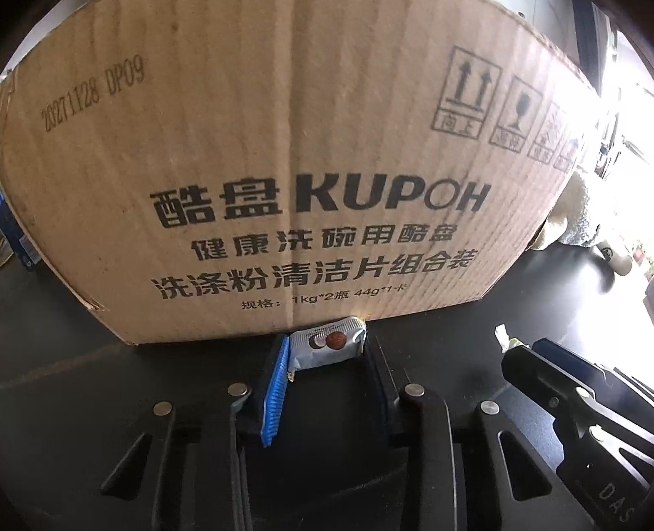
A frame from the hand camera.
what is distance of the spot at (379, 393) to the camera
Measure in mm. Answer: 79 millimetres from the camera.
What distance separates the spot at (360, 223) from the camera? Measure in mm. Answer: The camera is 76 millimetres from the spot at (360, 223).
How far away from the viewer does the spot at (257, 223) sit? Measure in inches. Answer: The camera is 2.7 inches from the spot at (257, 223).
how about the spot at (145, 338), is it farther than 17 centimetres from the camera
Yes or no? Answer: no
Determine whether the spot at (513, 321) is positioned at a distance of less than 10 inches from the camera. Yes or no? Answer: yes
